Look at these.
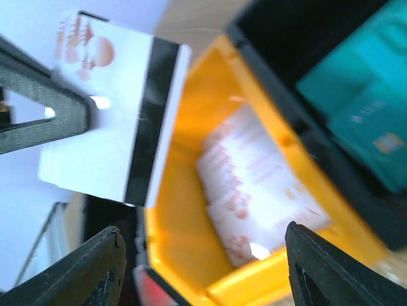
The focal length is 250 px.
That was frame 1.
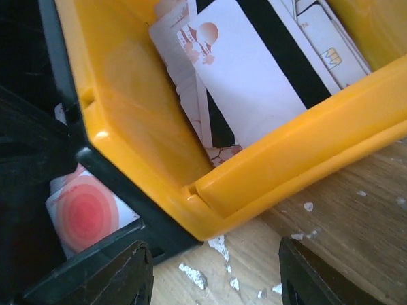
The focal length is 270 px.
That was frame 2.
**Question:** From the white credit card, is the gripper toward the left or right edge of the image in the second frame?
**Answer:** left

